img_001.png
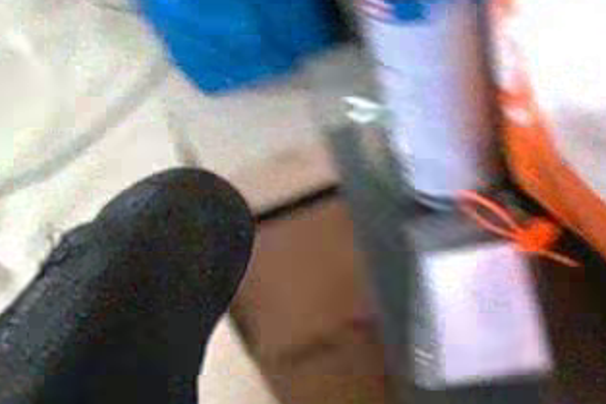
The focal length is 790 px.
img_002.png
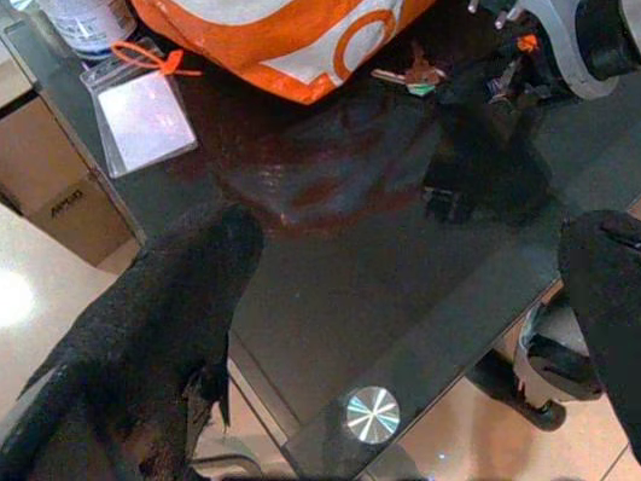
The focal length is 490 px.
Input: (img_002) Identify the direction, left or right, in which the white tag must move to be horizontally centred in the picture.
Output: right
